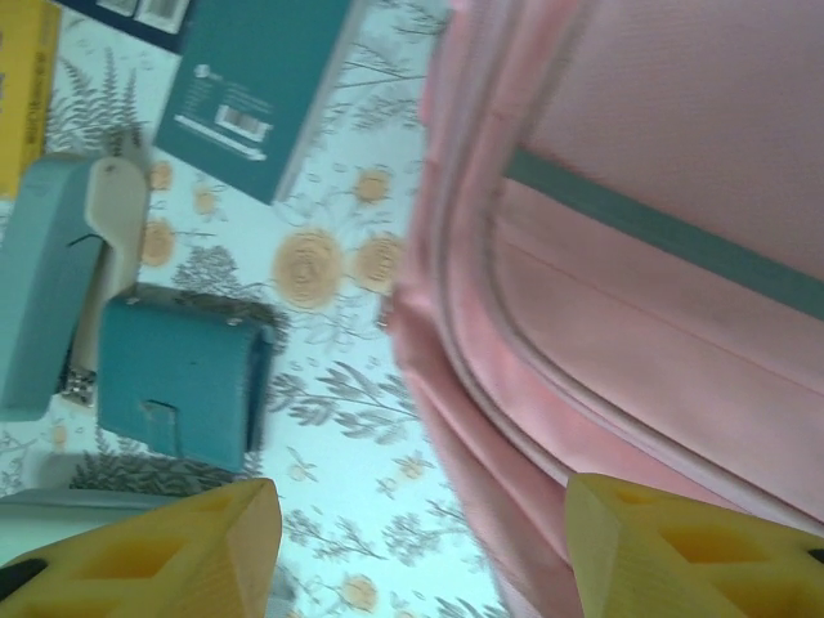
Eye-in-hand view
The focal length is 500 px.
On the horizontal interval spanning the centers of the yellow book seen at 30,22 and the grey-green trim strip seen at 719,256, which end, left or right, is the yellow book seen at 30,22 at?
Left.
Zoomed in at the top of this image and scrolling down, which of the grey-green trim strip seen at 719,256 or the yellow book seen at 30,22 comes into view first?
The yellow book.
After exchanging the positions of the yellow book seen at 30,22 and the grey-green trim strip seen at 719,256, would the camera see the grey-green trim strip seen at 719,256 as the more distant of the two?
Yes.
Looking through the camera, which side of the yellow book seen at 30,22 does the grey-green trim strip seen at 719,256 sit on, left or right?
Right.
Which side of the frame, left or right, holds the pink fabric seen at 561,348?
Right.
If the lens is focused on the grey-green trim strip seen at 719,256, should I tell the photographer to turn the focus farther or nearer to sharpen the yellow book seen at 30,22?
Farther.
